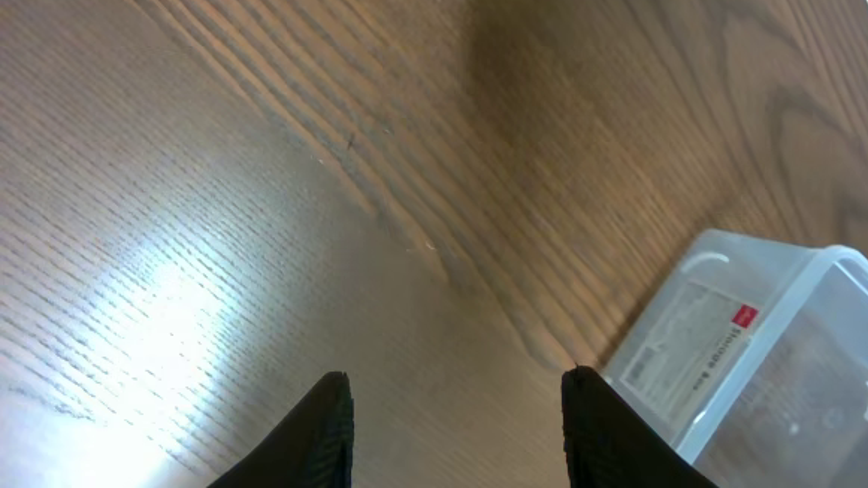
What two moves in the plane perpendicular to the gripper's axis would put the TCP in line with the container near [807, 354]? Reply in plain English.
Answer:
To center the container near [807, 354] on the tool axis, the gripper moves 26.9 centimeters to the right and 20.2 centimeters down.
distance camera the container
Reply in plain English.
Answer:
Judging by eye, the container is 39.7 centimeters from the camera.
